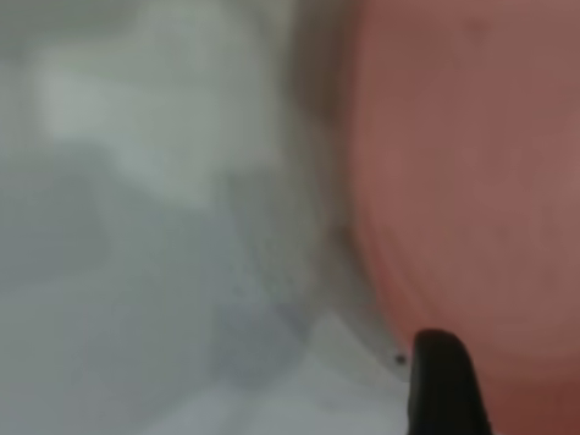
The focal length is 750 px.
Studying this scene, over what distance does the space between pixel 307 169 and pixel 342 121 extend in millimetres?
15

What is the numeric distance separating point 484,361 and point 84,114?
0.137 metres

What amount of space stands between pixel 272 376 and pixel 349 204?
0.165ft

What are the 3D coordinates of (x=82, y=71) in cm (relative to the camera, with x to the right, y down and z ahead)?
(-4.5, -3.2, 16.5)

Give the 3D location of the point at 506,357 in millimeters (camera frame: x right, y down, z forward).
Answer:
(67, 43, 231)

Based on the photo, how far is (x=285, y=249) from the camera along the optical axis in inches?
7.65

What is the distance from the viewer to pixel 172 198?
179mm

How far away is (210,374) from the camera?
19.2 cm

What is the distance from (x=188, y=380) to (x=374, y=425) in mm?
60

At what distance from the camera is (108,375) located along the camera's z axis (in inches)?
7.10

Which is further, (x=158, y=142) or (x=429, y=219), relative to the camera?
(x=429, y=219)

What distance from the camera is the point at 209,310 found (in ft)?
0.618

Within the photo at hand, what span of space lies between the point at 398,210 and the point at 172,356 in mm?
71

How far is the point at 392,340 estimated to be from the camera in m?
0.215

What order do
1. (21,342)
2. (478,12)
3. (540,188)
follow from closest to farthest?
1. (21,342)
2. (478,12)
3. (540,188)

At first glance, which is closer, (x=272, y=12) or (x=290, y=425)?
(x=272, y=12)

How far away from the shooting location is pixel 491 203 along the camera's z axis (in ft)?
0.714

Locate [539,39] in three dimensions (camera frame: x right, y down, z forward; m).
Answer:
(0.071, -0.051, 0.214)

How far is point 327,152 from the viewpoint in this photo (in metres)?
0.193

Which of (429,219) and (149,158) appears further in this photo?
(429,219)

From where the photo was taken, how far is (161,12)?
17.0cm

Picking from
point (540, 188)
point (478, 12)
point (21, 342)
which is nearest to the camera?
point (21, 342)

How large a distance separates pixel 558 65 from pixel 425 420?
0.508ft
